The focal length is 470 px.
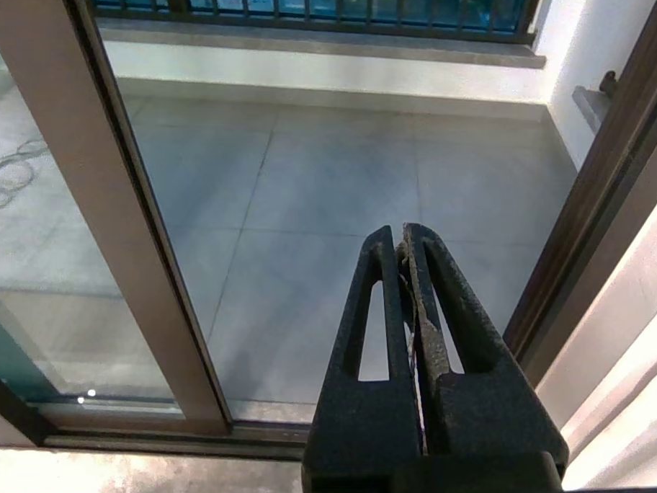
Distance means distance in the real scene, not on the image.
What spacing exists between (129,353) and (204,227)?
0.69 metres

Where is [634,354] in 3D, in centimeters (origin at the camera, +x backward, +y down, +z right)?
(-47.4, 11.8, 33.6)

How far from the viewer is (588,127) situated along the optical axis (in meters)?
1.65

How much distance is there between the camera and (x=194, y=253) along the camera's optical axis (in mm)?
1458

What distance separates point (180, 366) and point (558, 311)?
2.113ft

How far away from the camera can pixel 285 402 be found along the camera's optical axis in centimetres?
111.7

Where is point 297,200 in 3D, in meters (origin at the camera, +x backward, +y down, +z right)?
(-1.623, -0.163, -0.104)

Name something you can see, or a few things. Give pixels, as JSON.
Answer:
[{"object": "loose cable", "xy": [9, 172]}]

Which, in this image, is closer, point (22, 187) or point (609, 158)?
point (609, 158)

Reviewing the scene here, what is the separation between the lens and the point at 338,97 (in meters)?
2.04

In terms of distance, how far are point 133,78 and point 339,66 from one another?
2.935 feet

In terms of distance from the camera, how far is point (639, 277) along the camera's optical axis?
0.46 metres

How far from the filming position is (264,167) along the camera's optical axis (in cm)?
174.1

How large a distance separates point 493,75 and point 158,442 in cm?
183.7

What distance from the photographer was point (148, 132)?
1.89 m

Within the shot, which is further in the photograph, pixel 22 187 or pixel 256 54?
pixel 256 54

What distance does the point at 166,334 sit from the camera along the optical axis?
2.558ft

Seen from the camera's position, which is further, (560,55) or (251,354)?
(560,55)
